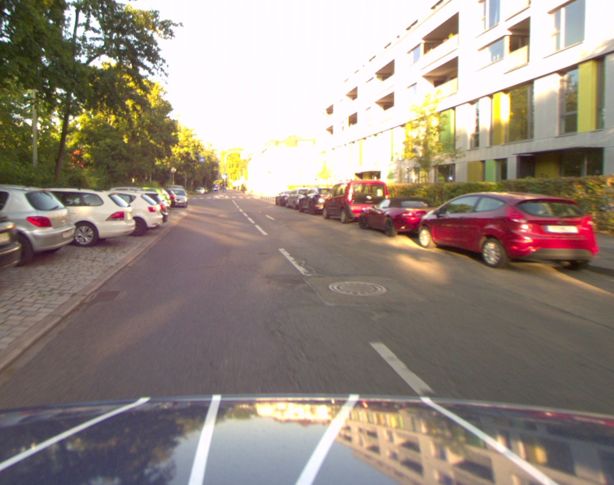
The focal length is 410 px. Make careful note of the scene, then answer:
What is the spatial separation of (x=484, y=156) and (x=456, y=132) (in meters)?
3.72

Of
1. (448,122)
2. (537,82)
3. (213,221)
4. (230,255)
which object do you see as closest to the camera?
(230,255)

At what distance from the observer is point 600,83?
63.0ft

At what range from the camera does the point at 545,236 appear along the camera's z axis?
8288 millimetres

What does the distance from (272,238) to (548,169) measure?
50.3ft

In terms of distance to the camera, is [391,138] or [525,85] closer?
[525,85]

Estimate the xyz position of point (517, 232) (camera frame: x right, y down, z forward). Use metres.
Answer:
(3.61, -0.25, 8.37)

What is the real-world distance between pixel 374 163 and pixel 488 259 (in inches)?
1373

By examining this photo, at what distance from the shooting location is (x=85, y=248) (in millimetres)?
9200

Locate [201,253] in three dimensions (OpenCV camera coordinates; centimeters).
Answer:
(-273, 28, 1000)

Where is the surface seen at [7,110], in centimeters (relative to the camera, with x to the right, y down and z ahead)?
(-2858, -1238, 3255)

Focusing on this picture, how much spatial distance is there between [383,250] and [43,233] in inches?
321

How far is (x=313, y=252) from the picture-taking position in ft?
33.7

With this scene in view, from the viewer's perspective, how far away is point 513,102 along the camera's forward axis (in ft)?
90.4

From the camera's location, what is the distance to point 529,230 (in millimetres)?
8224

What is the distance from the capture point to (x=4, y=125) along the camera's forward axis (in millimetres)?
32262

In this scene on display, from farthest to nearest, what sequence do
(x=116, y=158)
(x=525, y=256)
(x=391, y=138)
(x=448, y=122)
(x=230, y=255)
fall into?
(x=391, y=138), (x=448, y=122), (x=116, y=158), (x=230, y=255), (x=525, y=256)

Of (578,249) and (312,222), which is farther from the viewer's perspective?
(312,222)

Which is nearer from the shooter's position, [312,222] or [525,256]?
[525,256]

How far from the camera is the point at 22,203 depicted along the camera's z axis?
6.69 meters

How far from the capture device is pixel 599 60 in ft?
62.3

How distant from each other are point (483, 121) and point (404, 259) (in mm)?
19272

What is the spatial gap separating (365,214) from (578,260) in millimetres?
7733
